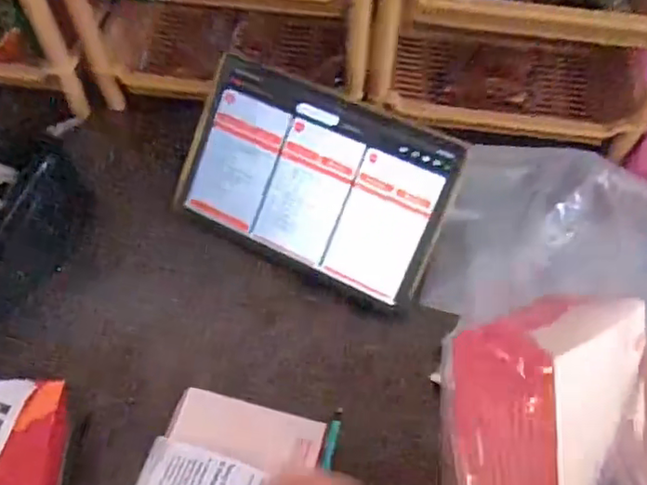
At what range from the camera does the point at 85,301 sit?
23.04 inches

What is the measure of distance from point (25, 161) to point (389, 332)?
14.03 inches

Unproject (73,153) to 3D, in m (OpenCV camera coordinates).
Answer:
(-0.231, -0.082, 0.578)

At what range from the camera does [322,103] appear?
0.570 m

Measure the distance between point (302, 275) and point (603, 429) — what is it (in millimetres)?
322

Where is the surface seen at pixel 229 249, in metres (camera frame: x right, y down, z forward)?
(-0.093, 0.007, 0.618)

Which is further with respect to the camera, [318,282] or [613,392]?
[318,282]

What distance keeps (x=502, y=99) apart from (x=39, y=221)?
0.498 m

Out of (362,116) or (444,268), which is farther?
(444,268)

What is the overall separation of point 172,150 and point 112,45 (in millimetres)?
133

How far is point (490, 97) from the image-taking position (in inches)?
27.75

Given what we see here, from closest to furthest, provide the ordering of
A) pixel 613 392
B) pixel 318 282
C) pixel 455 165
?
1. pixel 613 392
2. pixel 455 165
3. pixel 318 282

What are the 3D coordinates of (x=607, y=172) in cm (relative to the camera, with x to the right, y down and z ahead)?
(29.2, -7.2, 64.3)

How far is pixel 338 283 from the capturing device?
1.922 ft

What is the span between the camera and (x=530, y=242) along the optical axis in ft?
2.020

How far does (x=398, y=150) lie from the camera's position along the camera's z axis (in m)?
0.554

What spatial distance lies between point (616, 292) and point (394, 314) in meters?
0.210

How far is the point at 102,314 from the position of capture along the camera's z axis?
58.8cm

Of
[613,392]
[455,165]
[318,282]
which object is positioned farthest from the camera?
[318,282]

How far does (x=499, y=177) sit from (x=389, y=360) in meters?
0.224

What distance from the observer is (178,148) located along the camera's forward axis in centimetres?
62.0

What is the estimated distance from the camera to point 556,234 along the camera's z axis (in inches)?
24.05

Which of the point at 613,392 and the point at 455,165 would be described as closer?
the point at 613,392
